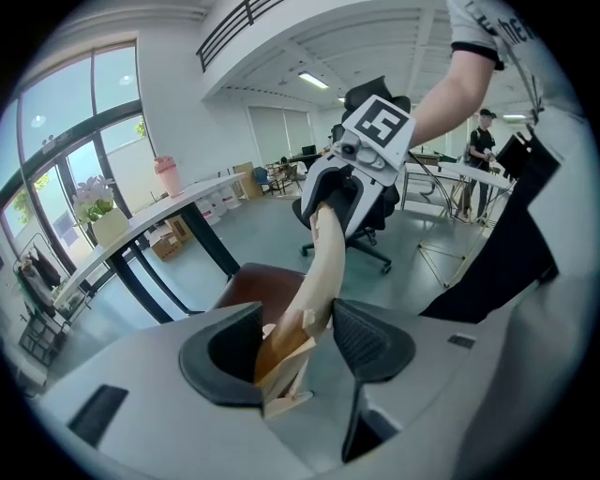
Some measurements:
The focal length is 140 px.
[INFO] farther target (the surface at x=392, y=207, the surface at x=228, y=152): The surface at x=228, y=152.
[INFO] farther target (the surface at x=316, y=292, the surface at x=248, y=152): The surface at x=248, y=152.
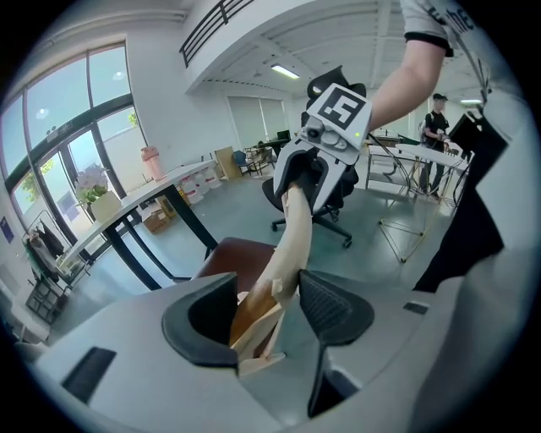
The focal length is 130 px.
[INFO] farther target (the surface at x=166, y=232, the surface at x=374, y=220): The surface at x=166, y=232.
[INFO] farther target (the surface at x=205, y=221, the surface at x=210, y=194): The surface at x=210, y=194.
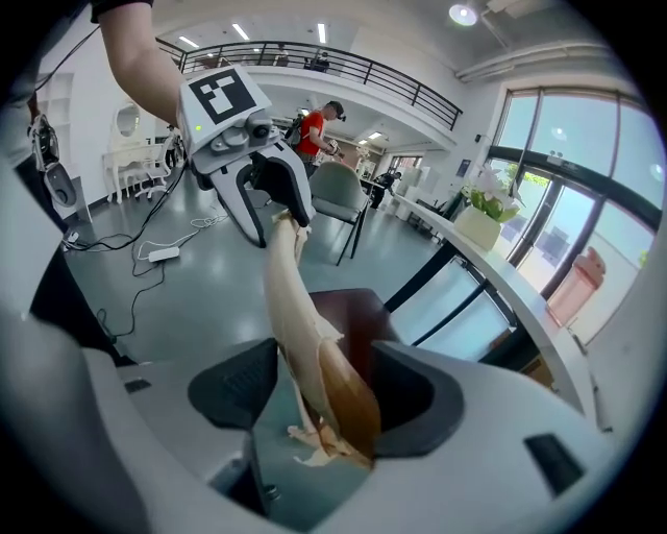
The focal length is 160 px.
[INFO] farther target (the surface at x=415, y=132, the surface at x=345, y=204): The surface at x=415, y=132.
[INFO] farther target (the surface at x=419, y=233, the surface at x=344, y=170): The surface at x=419, y=233.
